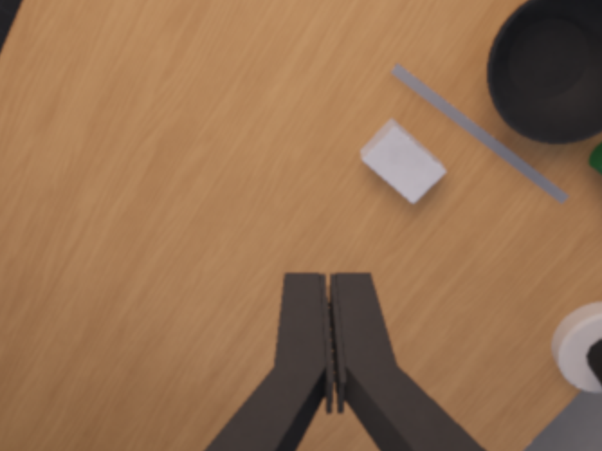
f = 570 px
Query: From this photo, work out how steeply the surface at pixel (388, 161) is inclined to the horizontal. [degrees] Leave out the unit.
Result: 0
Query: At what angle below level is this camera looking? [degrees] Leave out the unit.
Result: 65
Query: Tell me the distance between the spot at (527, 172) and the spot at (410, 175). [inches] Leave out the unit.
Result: 4.2
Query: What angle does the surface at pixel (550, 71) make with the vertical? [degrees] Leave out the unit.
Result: 90
